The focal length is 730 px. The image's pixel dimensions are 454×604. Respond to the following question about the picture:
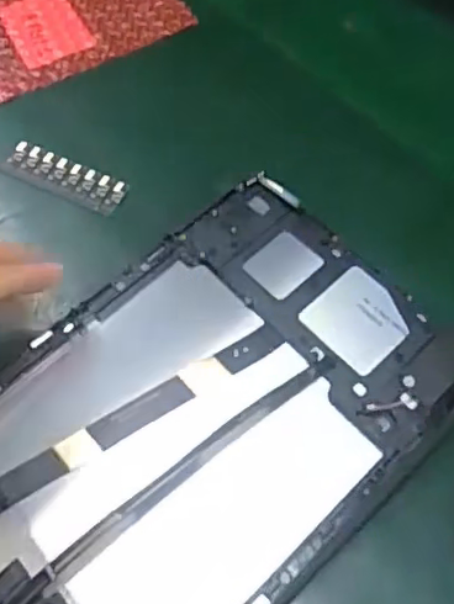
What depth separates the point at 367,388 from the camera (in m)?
0.329

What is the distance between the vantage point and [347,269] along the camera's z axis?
35.5cm

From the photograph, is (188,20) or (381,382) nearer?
(381,382)

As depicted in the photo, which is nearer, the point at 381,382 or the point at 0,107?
the point at 381,382

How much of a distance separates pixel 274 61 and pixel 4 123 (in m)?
0.177

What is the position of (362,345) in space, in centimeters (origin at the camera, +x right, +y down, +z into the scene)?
(6.0, 1.8, 33.6)

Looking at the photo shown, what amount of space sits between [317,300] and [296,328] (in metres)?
0.018

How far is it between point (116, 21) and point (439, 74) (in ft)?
0.732

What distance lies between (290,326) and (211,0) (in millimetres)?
263

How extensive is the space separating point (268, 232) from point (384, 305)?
0.219 feet

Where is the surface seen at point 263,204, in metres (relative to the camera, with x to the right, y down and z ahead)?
(0.018, -0.052, 0.373)

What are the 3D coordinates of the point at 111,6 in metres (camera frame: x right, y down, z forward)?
(-0.081, -0.207, 0.483)

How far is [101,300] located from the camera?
350 millimetres

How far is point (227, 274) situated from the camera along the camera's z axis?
0.357 meters

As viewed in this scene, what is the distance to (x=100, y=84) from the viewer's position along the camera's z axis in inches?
17.77

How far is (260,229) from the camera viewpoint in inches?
14.43

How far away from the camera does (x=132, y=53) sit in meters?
0.463

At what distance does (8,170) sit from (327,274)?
0.200 m

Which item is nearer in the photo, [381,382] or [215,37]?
[381,382]

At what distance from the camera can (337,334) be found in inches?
13.34

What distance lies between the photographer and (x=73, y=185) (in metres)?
0.415
